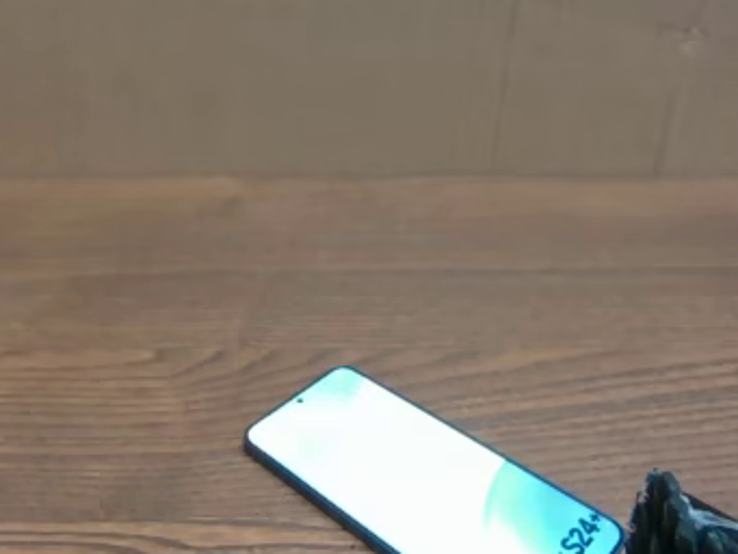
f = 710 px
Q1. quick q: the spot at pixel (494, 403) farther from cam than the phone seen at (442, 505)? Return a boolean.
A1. True

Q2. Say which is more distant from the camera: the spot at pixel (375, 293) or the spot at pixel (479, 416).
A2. The spot at pixel (375, 293)

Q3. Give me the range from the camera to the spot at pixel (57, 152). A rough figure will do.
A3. Approx. 60 centimetres

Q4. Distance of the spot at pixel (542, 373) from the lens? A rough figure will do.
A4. Approx. 39 centimetres

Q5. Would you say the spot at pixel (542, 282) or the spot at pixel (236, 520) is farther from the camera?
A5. The spot at pixel (542, 282)

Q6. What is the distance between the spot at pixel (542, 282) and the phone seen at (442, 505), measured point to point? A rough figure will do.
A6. Approx. 22 centimetres

